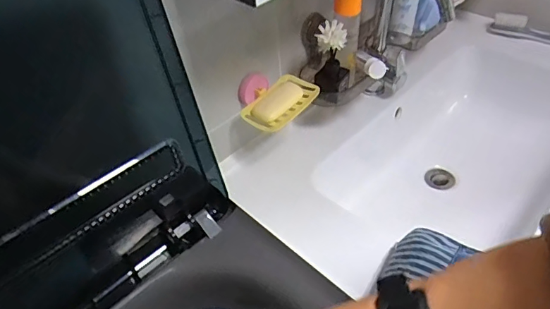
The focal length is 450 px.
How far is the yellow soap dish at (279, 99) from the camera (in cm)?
67.9
